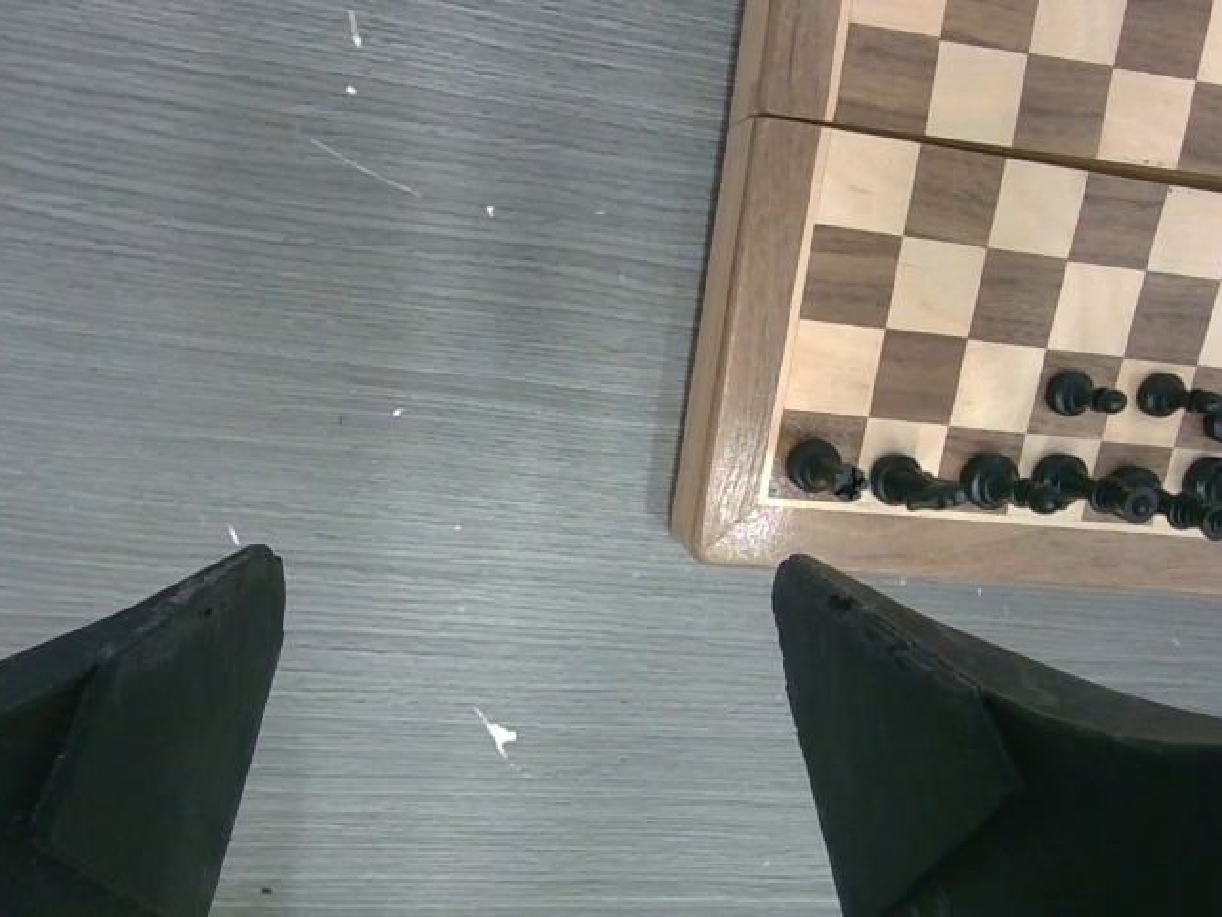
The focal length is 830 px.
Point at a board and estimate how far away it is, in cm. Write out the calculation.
Pixel: (936, 272)
Endpoints: (1009, 581), (1041, 162)
Size in the image = sqrt((1041 - 1009)^2 + (581 - 162)^2) = 420 px
Real size ≈ 14.4 cm
Depth = focal length * real size / size in the image = 830 * 14.4 / 420 = 28.5 cm
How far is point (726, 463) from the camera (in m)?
0.27
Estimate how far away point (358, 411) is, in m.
0.28
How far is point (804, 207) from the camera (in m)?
0.26
